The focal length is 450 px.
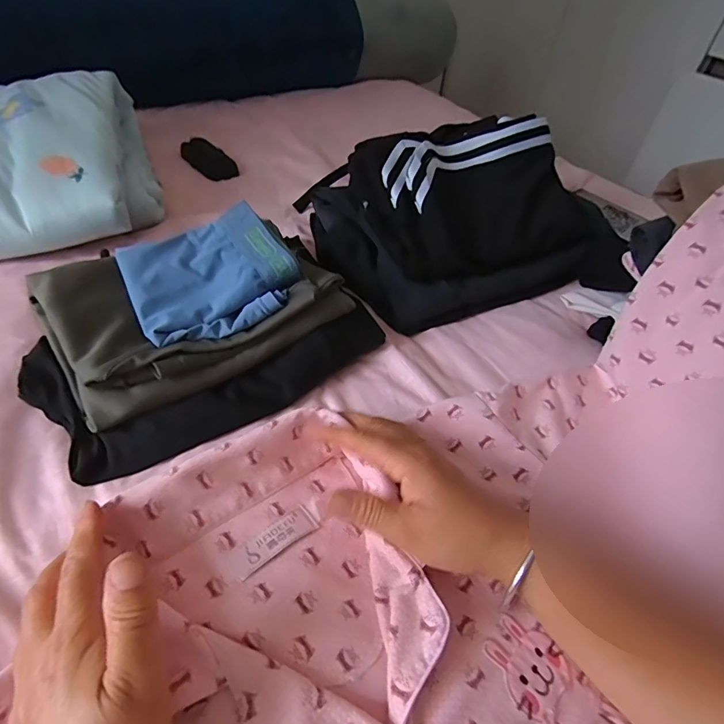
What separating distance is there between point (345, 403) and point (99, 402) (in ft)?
0.63

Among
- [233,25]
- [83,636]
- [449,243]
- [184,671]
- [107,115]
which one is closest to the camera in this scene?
[83,636]

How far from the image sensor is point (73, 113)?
1.717 feet

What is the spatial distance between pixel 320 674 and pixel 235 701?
0.05m

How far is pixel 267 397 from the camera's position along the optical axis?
1.244 ft

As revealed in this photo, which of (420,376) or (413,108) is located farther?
(413,108)

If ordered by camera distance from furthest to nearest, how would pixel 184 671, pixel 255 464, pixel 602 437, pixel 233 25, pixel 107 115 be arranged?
pixel 233 25 > pixel 107 115 > pixel 602 437 > pixel 255 464 > pixel 184 671

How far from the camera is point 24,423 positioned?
33.6 centimetres

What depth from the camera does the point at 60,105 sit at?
535mm

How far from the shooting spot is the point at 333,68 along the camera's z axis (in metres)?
0.98

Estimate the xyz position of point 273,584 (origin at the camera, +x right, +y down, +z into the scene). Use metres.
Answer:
(-0.054, 0.137, 0.278)

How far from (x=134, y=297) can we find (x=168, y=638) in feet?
0.87

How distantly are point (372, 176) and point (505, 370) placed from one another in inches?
10.34

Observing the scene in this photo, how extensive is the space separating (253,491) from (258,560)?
0.155 ft

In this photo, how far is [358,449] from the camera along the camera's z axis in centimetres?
29.9

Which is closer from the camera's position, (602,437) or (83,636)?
(83,636)

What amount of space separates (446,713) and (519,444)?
0.625 feet

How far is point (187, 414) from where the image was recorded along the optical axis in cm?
34.6

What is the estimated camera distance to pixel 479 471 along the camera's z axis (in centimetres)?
36.2

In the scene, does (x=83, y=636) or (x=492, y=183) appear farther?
(x=492, y=183)

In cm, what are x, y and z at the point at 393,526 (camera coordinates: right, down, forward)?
(1.9, 9.8, 26.9)

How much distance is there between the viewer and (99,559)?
24.2cm

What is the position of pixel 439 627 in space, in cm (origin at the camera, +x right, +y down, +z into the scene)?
(4.5, 15.2, 25.9)
